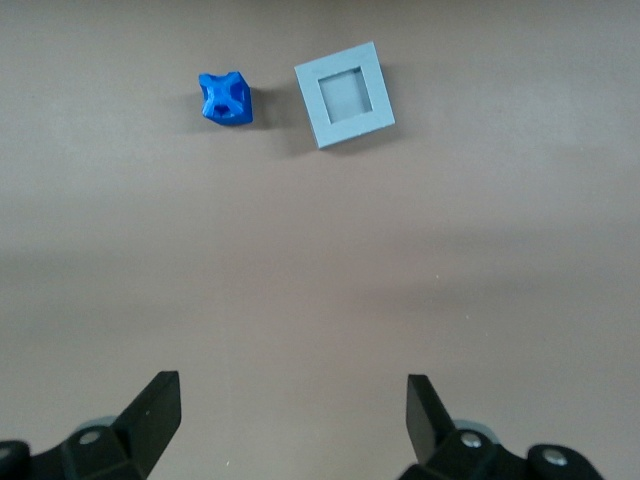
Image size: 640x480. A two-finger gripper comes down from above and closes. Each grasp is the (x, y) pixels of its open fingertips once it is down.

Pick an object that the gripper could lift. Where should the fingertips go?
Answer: [[198, 100], [254, 97]]

